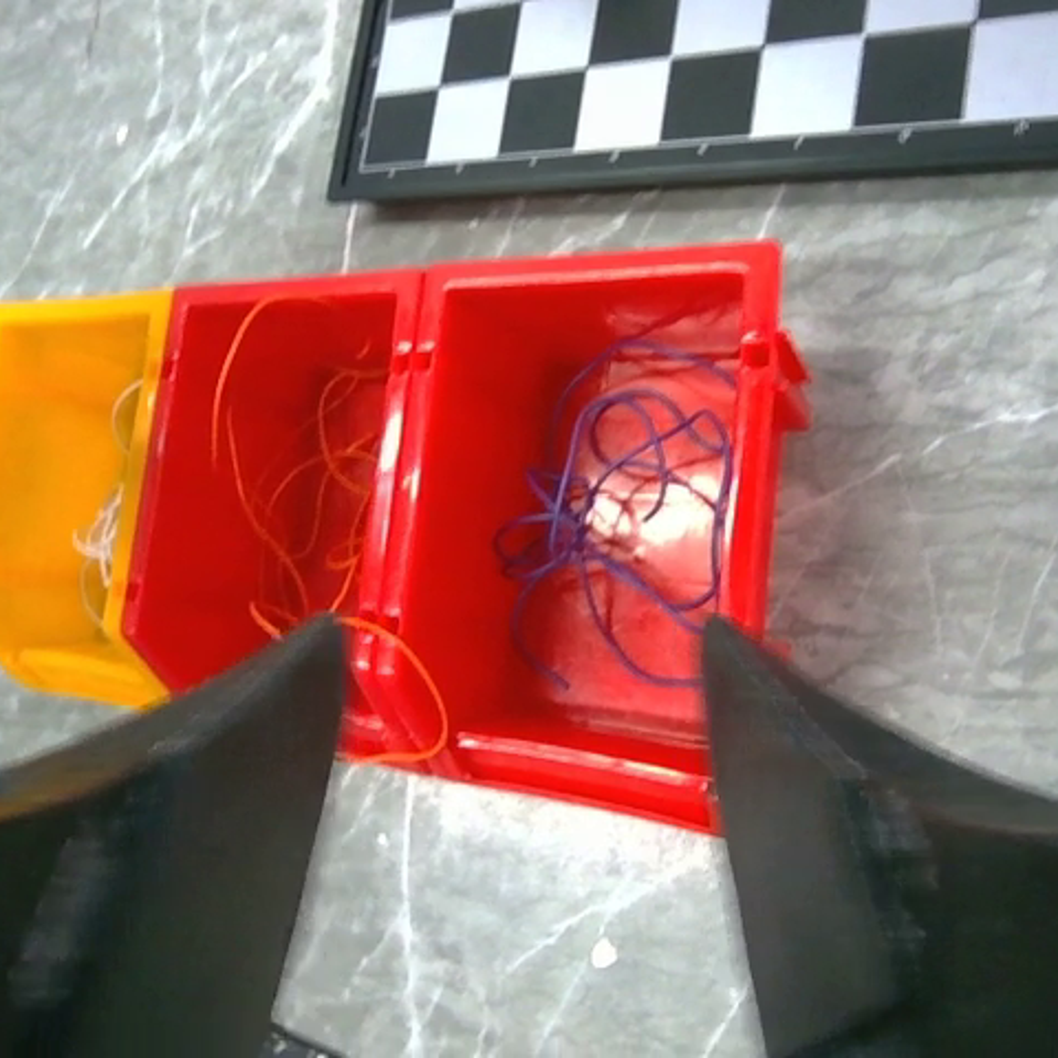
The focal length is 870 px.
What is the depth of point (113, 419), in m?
0.448
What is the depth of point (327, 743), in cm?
13.2
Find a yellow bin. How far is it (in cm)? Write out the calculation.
Location: (34, 578)
Edge pixels: (49, 691), (56, 303)
Size in pixels = √((56 - 49)² + (691 - 303)²) = 388 px
Physical size ≈ 18.1 cm
Distance = focal length × physical size / size in pixels = 870 × 18.1 / 388 = 40.6 cm
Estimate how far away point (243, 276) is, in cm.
44.3
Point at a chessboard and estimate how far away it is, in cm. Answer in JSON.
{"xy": [479, 98], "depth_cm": 37.0}
